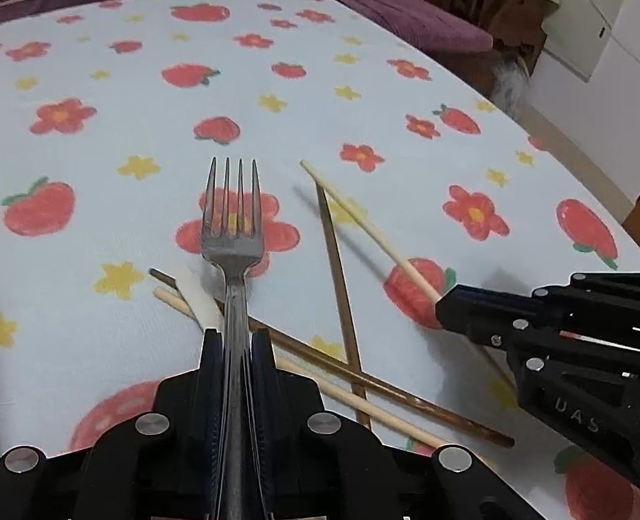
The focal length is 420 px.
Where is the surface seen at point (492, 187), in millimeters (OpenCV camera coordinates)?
(149, -58, 338)

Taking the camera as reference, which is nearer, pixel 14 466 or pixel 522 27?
pixel 14 466

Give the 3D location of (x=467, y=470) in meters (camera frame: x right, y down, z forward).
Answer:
(0.030, 0.040, 0.070)

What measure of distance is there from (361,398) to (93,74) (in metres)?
0.356

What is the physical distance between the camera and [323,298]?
22.7 cm

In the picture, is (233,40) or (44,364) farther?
(233,40)

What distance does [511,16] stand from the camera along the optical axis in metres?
1.250

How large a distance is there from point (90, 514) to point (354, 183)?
0.882ft

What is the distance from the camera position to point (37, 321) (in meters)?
0.174

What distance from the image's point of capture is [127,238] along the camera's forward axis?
22.0 centimetres

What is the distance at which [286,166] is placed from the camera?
0.290m

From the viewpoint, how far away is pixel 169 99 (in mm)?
316

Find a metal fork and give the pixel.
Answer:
(232, 244)

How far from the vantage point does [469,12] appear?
1122 mm

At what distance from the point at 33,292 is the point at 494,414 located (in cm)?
25.3

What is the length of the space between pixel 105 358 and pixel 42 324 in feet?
0.130

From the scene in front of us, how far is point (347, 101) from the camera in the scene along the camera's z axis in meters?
0.371

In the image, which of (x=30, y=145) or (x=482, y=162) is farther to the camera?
(x=482, y=162)
